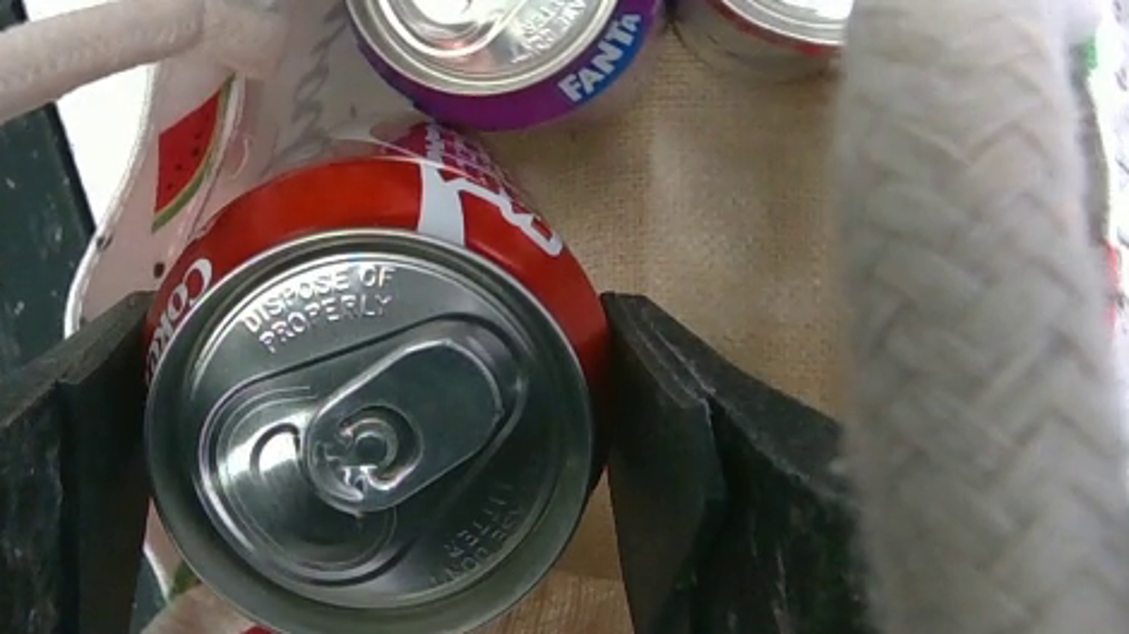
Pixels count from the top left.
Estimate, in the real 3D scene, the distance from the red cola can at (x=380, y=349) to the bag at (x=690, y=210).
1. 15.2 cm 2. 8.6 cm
1

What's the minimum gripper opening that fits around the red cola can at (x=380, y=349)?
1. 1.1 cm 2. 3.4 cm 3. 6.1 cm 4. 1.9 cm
3

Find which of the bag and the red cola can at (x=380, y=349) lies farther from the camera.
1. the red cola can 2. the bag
2

